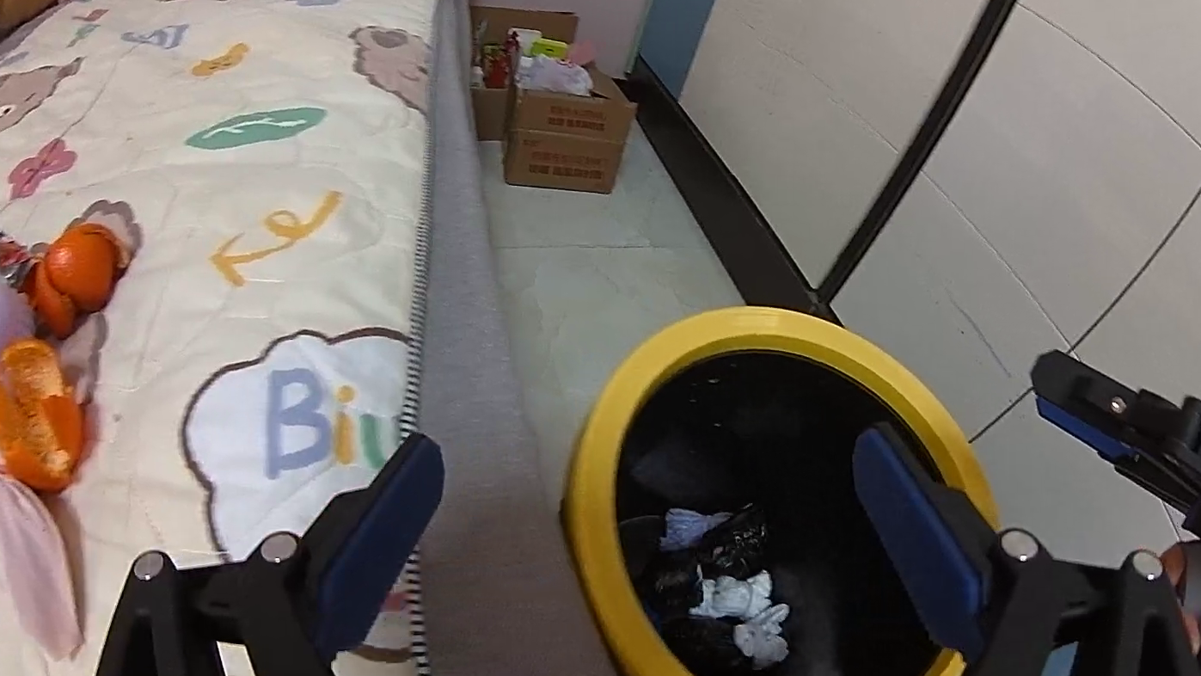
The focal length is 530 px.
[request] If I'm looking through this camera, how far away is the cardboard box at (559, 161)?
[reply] 124.5 centimetres
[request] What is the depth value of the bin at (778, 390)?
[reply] 36.1 centimetres
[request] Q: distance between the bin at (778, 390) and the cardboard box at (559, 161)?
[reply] 101.1 centimetres
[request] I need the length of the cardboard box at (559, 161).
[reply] 28.3 centimetres
